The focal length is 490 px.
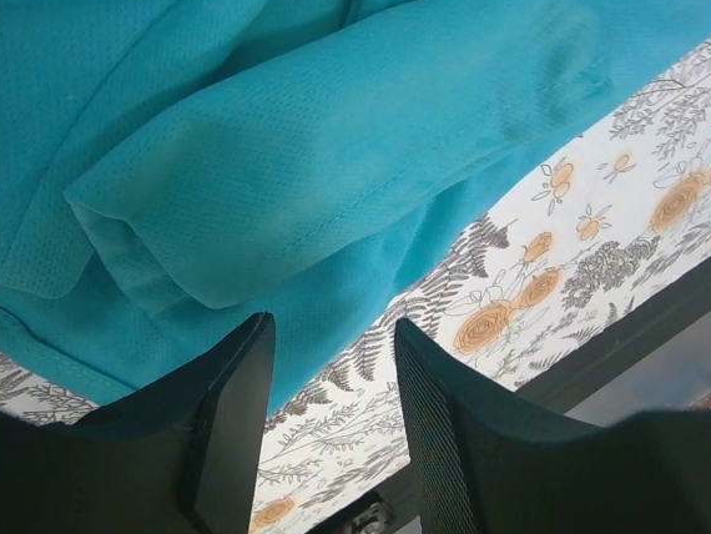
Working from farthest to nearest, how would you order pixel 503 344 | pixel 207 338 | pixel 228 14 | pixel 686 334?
pixel 686 334
pixel 503 344
pixel 207 338
pixel 228 14

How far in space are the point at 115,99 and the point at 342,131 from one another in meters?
0.05

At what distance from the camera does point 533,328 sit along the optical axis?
0.32 meters

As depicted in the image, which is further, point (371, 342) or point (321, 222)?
point (371, 342)

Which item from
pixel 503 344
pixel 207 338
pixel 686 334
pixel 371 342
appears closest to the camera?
pixel 207 338

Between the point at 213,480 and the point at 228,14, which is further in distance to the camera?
the point at 228,14

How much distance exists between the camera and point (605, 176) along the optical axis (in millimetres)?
250

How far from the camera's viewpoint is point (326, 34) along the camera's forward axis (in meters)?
0.12

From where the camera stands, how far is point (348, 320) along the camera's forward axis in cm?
17.9

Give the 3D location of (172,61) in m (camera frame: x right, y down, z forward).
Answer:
(-0.039, -0.044, 0.102)

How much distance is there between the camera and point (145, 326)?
156 millimetres

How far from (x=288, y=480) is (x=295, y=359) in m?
0.14

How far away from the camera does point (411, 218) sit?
0.17 m

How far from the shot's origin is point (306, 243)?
0.14 m

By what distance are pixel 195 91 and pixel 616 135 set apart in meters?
0.20

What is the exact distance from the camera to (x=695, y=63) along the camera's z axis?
0.23 m

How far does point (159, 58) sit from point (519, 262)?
0.21 m

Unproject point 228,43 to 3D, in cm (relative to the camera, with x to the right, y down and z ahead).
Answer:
(-2.8, -5.0, 10.7)

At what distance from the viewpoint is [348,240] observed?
0.481ft

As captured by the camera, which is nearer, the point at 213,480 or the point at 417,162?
the point at 213,480

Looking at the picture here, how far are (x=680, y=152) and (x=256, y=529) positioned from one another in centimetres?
33.7

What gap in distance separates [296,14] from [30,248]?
0.08m

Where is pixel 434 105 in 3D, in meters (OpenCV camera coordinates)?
(0.021, -0.043, 0.131)
